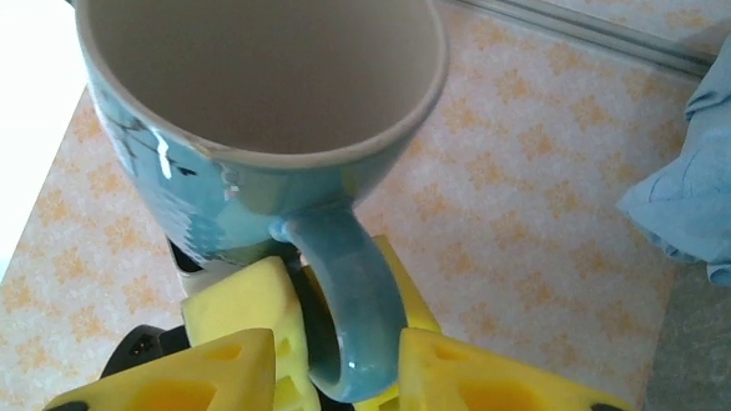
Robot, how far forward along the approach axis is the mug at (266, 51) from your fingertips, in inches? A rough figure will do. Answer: 3in
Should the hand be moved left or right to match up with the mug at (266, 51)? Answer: left
